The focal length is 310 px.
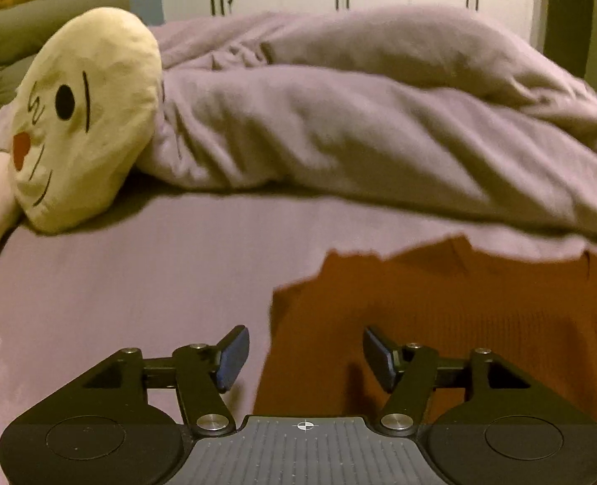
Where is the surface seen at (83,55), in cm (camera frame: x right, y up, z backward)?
(-22.9, 20.1, -22.4)

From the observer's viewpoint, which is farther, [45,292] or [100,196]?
[100,196]

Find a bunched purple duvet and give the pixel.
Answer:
(366,118)

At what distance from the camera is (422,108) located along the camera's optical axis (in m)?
0.29

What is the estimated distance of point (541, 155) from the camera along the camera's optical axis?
0.26 meters

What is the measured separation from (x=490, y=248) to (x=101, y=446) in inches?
12.86

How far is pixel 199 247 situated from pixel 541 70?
0.47 meters

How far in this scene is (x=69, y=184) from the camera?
0.907ft

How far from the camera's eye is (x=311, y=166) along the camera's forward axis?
1.045 ft

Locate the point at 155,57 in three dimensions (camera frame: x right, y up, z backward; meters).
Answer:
(-0.154, 0.200, -0.265)

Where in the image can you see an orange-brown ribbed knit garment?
[449,314]

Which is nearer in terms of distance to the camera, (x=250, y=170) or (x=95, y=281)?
(x=95, y=281)

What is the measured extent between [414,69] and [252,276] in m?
0.33

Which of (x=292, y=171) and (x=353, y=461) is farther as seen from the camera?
(x=292, y=171)

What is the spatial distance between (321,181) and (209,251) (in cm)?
13.9

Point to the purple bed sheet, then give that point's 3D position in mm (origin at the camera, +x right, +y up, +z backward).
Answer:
(135,281), at (-152, -35, -260)

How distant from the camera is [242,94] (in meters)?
0.32

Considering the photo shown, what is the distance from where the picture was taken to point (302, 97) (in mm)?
308

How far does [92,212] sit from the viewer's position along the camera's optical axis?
321 millimetres

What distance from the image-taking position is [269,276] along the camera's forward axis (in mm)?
261
